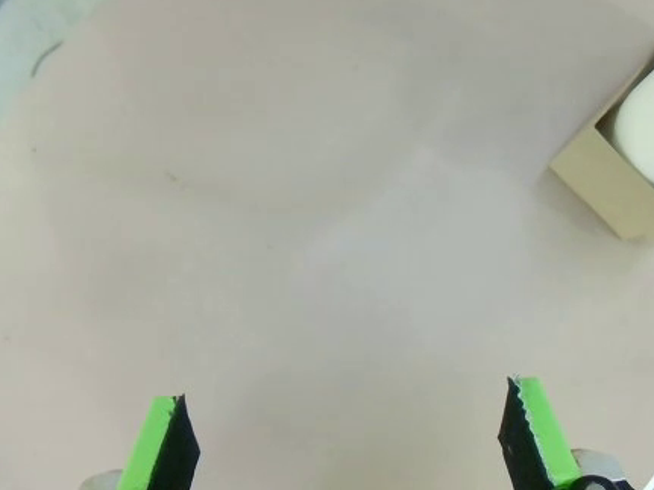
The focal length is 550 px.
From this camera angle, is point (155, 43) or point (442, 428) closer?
point (442, 428)

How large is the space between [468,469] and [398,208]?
0.639 ft

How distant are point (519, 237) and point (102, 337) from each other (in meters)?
0.32

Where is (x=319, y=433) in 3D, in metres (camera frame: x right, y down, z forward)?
(-0.006, 0.133, 0.373)

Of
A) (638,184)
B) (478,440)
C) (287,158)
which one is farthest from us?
(287,158)

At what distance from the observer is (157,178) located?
1.329ft

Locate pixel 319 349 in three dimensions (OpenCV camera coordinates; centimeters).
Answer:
(-0.5, 7.3, 38.1)

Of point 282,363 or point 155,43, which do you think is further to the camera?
point 155,43

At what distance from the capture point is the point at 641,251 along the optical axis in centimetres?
37.2

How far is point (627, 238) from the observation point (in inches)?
14.39

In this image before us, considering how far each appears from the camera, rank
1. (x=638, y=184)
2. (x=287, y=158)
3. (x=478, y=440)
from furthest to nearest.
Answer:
1. (x=287, y=158)
2. (x=478, y=440)
3. (x=638, y=184)

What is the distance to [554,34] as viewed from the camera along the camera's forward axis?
0.40 meters

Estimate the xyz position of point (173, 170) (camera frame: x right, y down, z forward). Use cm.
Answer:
(-11.6, -5.7, 40.5)

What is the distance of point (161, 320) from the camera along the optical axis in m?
0.39

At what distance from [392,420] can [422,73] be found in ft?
0.84

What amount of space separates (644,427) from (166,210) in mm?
401

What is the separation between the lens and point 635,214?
1.058ft

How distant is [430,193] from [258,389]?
0.610 feet

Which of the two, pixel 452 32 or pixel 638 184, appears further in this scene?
pixel 452 32

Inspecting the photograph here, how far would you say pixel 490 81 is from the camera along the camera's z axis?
39.6 cm

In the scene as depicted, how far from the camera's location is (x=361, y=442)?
1.214 feet

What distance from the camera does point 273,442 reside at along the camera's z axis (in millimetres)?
375

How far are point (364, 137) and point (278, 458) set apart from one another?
9.51 inches
